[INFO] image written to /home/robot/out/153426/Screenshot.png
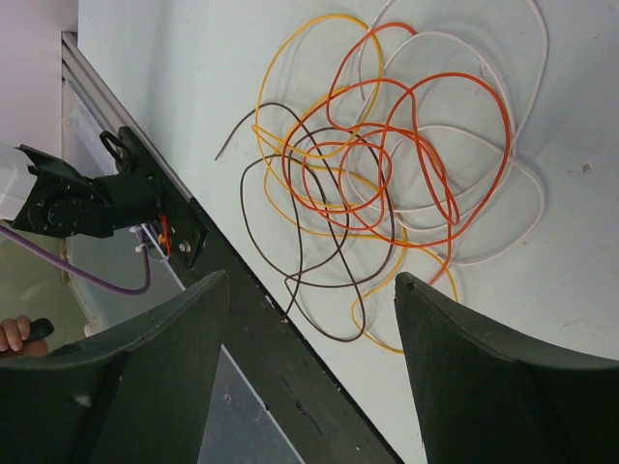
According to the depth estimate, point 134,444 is 0.074 meters from the camera.
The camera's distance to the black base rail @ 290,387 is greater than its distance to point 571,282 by 0.187 meters.
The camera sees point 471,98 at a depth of 0.203 meters.
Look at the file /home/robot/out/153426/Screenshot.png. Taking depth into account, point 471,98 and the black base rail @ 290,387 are 0.308 meters apart.
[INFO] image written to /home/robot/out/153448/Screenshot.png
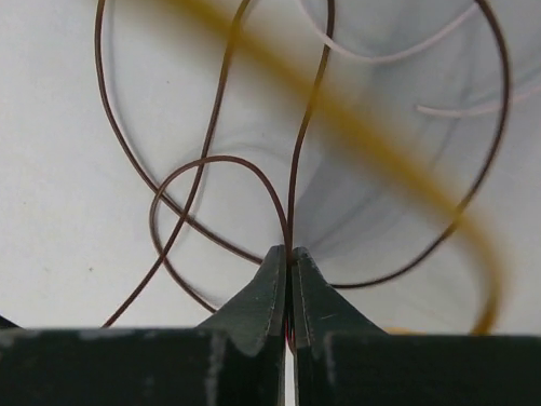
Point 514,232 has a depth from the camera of 0.132 meters.
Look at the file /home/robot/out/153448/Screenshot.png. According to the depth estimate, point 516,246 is 0.133 meters from the camera.
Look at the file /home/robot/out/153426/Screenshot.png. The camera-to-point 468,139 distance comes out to 0.210 meters.
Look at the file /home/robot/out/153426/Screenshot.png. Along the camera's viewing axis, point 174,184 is 0.431 meters out.
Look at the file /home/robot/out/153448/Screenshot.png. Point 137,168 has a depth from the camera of 0.159 meters.
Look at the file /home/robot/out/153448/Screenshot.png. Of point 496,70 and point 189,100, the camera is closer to point 496,70.
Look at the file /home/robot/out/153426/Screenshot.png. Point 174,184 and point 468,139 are 0.330 meters apart.
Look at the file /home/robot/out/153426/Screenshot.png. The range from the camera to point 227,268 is 0.405 meters.
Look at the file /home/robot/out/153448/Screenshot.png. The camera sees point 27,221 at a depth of 0.185 meters.
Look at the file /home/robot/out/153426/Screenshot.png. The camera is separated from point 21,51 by 0.537 meters.
